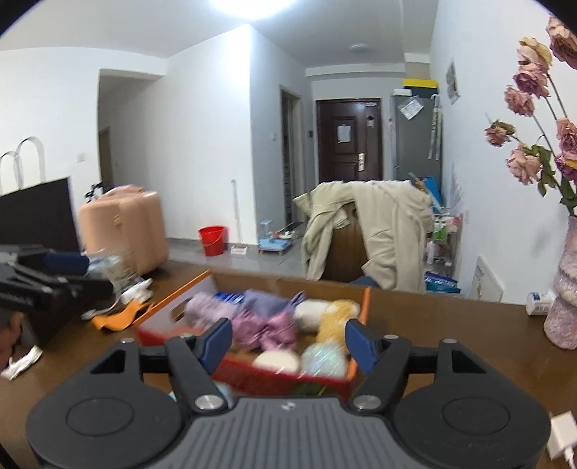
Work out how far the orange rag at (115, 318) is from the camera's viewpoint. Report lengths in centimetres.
Around 47.8 centimetres.

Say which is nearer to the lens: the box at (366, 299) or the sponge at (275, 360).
That's the sponge.

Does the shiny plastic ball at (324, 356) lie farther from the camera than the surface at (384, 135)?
no

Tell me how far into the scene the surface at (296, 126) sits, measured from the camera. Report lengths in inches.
It's about 149.4 inches away.

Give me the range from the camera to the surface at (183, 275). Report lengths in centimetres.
70.1 centimetres, roughly.

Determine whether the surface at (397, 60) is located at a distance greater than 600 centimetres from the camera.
no

